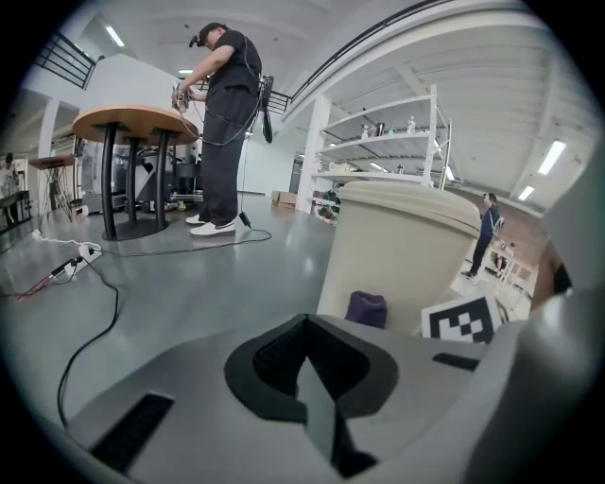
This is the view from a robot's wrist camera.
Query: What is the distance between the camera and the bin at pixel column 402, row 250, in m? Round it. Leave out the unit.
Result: 0.19
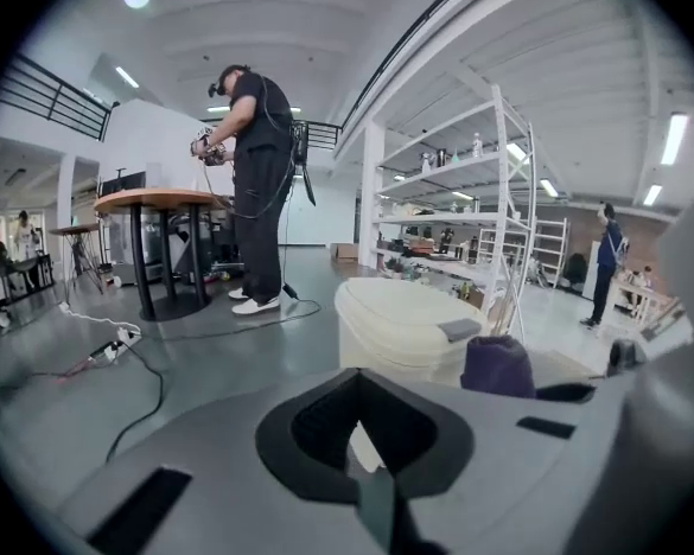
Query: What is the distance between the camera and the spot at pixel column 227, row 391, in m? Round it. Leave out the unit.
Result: 0.50
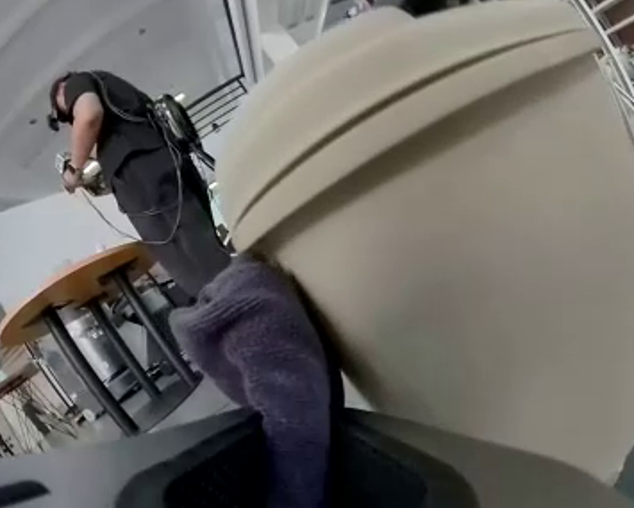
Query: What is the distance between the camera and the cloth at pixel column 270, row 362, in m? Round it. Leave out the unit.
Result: 0.09
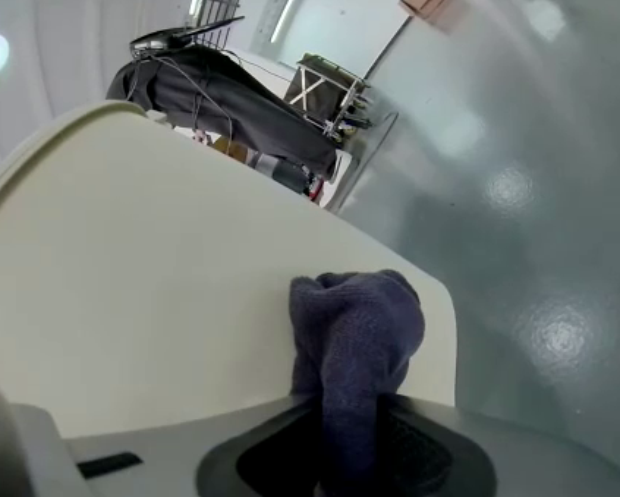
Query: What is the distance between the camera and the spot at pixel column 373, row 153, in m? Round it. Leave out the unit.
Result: 0.85
